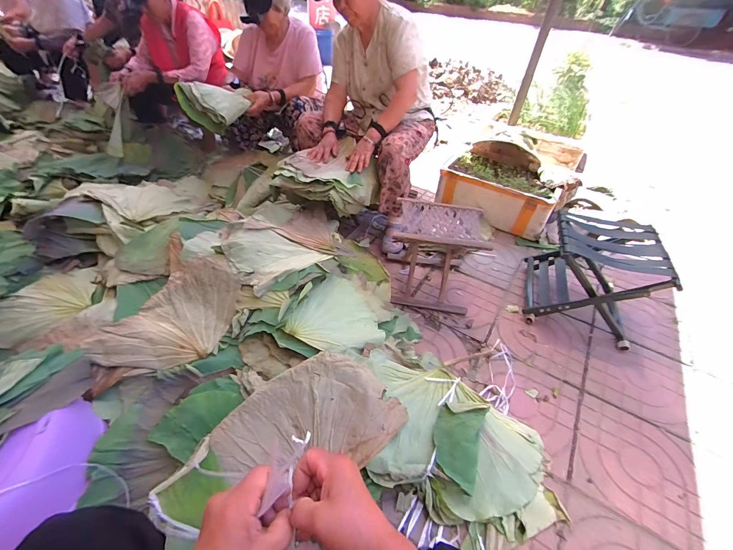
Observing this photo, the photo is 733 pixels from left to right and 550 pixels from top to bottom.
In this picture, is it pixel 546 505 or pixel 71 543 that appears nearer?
pixel 71 543

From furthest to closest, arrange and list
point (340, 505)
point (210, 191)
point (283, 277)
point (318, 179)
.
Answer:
point (210, 191) → point (318, 179) → point (283, 277) → point (340, 505)

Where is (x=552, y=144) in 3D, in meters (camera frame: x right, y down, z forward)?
(1.051, -0.737, 1.861)

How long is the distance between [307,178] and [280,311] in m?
0.55

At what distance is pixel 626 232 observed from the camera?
1220mm

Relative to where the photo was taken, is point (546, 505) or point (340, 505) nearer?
point (340, 505)

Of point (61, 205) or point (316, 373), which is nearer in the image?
point (316, 373)

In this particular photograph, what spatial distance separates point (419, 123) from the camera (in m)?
1.39

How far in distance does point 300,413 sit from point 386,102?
1.17 meters

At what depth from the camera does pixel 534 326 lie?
117.5cm

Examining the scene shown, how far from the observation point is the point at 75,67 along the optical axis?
199.4 cm

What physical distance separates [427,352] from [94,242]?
1.23 meters

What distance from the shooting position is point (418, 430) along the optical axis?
83.4cm

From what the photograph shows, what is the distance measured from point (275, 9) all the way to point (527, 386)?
178.6 centimetres

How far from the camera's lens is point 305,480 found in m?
0.34

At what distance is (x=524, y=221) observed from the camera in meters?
1.50

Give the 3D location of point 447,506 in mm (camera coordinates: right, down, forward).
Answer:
(177, 506, 722)

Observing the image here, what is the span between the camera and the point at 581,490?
0.80m

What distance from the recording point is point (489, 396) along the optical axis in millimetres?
957

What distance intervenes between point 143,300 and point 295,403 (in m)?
0.59

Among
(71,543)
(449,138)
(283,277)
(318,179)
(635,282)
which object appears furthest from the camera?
(449,138)

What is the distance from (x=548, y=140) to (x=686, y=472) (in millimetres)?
1661

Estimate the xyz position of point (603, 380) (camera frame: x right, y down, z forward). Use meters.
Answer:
(0.748, 0.333, 1.042)
